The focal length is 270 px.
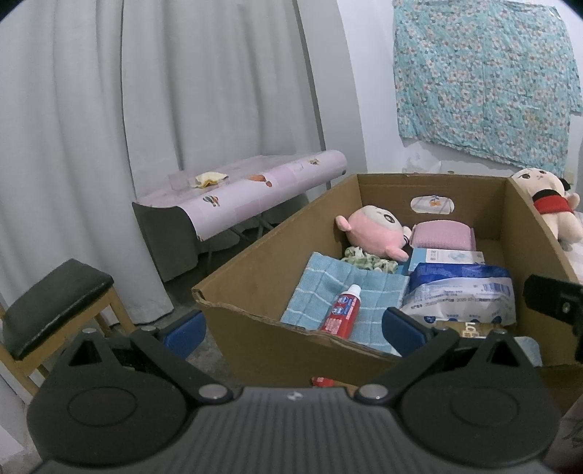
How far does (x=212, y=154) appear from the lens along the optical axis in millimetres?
1232

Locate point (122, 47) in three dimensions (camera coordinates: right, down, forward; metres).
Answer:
(-0.734, -0.851, 0.756)

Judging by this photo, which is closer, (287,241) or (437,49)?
(287,241)

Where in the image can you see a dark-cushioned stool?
[55, 299]

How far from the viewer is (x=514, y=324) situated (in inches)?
8.19

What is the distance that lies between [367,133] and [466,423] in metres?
1.54

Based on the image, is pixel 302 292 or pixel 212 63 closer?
pixel 302 292

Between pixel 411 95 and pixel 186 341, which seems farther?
pixel 411 95

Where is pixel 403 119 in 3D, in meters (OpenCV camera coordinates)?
(0.768, -0.859, 1.619)

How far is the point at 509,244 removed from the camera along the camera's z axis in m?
0.30

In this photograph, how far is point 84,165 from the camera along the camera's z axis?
30.59 inches

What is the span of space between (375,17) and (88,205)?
196.4 cm

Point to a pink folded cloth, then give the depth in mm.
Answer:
(443,235), 393 mm

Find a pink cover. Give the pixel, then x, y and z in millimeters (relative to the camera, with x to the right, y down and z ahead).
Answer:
(237, 197), at (-165, -141, 794)

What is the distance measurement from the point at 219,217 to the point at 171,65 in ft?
2.83

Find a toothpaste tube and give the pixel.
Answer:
[343,310]

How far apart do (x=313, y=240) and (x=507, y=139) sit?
65.49 inches

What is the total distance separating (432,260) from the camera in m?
0.34

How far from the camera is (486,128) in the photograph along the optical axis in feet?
4.11

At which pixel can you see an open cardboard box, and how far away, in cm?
[262,252], 28.7 cm

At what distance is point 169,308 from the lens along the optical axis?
1.09 metres

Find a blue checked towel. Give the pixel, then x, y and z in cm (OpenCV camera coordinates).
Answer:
[324, 288], at (4.0, 5.5, 33.7)

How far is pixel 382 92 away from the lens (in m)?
1.44
